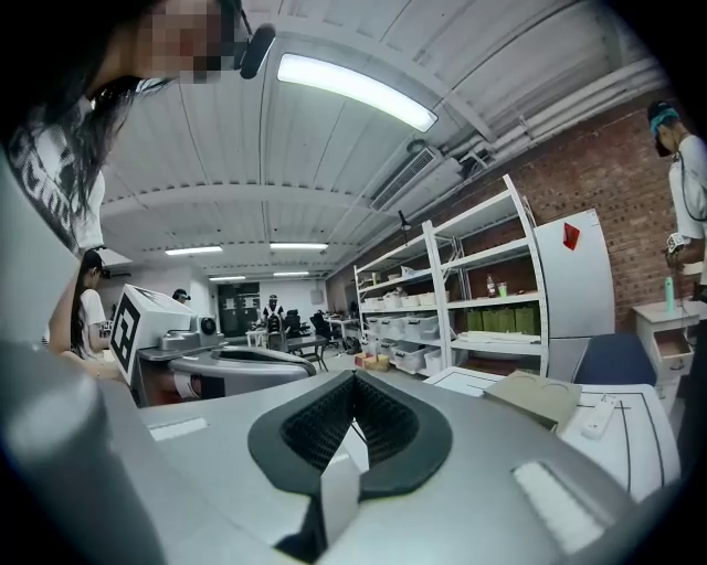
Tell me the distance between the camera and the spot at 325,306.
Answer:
I'd estimate 6.04 m.
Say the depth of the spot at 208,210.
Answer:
2.06 m, roughly.
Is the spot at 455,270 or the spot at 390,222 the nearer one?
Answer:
The spot at 455,270.
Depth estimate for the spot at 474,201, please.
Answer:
That's 1.73 m.
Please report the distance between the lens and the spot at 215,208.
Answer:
Depth: 2.07 m.
